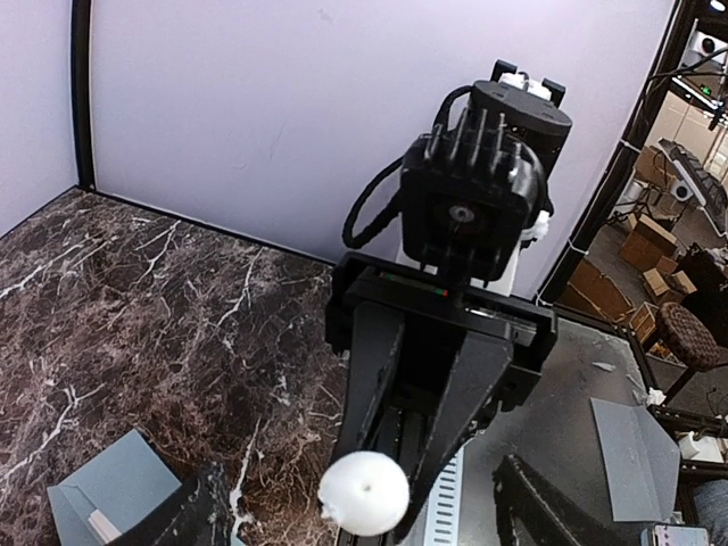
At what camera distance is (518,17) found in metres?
0.44

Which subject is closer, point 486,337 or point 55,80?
point 486,337

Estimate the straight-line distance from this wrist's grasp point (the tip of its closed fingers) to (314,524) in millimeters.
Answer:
315

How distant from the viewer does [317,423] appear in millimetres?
431

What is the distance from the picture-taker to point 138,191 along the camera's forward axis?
0.76m

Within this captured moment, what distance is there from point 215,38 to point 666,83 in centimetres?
72.1

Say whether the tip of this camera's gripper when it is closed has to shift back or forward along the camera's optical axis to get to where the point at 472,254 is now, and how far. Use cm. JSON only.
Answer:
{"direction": "forward", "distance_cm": 3.1}

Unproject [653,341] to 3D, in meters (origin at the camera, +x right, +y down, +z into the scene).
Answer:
(1.193, 0.268, 1.227)

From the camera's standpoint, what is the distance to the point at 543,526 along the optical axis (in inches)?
2.48

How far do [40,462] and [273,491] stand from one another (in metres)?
0.26

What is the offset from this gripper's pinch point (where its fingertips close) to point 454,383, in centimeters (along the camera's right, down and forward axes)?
(3.2, -1.6, 3.7)

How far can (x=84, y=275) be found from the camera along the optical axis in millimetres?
510

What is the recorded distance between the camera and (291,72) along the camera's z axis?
1.832 feet

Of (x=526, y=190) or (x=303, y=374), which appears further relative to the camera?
(x=303, y=374)

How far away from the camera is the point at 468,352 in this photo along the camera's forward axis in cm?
13.4

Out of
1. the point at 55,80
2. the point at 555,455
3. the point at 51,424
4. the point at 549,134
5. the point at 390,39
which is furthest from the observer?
the point at 55,80

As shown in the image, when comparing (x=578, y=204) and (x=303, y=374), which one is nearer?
(x=303, y=374)

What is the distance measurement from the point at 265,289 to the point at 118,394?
27.0cm

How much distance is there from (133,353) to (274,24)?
52.1cm

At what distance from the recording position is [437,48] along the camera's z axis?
49.4 cm

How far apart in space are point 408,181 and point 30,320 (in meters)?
0.57

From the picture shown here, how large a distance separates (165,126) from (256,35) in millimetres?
261

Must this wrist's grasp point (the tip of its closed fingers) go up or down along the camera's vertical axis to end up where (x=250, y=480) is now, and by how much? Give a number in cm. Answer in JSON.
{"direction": "down", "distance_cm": 15.9}

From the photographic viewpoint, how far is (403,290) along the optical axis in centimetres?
15.6

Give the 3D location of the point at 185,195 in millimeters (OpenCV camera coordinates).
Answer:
(-344, -163, 738)

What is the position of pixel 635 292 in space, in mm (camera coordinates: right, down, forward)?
(2125, 138, 2429)

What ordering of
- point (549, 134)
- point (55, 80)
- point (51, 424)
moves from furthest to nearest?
point (55, 80)
point (51, 424)
point (549, 134)
